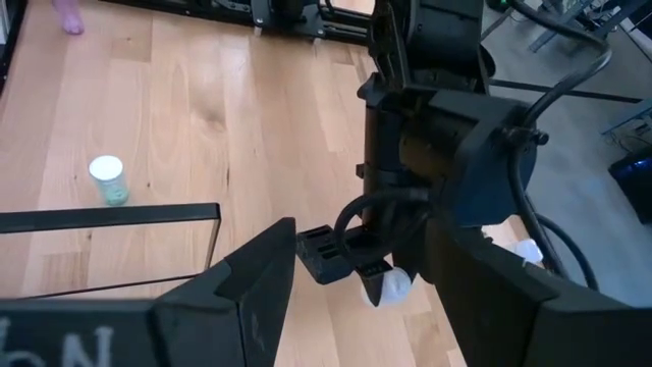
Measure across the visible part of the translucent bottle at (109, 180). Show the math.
True size ≈ 2.7 cm
Edges: (98, 187), (122, 173)
Size in the image = √((122 - 98)² + (187 - 173)²) = 28 px
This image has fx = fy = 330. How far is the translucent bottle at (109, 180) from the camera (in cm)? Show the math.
Distance from the camera = focal length × true size / size in the image = 330 × 2.7 / 28 = 31.8 cm
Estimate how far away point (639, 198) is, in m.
2.431
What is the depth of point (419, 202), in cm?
25.8
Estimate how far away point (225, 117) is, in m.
0.452
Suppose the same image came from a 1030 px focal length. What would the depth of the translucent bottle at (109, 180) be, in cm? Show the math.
Distance from the camera = focal length × true size / size in the image = 1030 × 2.7 / 28 = 99.3 cm
